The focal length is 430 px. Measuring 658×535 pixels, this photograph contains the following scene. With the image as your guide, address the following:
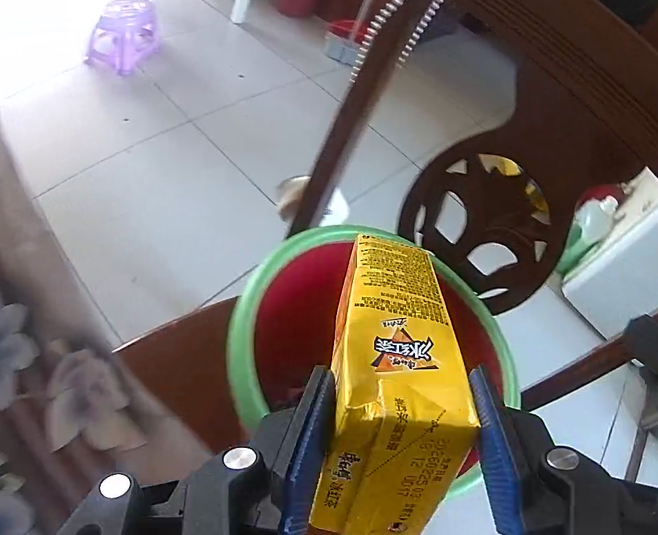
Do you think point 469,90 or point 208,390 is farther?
point 469,90

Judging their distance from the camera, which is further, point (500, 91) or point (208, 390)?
point (500, 91)

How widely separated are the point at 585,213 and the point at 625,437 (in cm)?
81.1

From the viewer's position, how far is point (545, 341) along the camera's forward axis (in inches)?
48.42

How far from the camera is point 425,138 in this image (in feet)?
5.348

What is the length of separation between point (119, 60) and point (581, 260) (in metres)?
1.857

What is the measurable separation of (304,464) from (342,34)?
2027 millimetres

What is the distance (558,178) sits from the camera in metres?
0.314

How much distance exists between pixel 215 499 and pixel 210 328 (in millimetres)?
483

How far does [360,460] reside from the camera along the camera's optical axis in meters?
0.099

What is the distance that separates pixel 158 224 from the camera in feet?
3.516

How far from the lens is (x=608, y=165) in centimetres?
28.1

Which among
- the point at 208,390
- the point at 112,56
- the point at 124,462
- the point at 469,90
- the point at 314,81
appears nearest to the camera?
the point at 124,462

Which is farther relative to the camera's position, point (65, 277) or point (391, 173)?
point (391, 173)

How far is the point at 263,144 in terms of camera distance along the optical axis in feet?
4.398

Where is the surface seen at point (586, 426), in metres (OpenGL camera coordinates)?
(0.792, -0.509, -1.089)

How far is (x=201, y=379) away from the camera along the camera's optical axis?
49.1 centimetres

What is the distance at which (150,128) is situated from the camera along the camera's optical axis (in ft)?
4.082

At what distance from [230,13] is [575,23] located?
6.488ft

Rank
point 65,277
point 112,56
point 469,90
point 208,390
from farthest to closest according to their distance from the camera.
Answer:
point 469,90 > point 112,56 > point 208,390 > point 65,277

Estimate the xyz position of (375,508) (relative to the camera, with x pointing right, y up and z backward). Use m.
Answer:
(0.011, -0.068, -0.106)

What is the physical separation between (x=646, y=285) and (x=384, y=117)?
1.171 m

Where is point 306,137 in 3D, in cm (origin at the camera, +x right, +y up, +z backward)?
(-8.5, 44.3, -142.0)
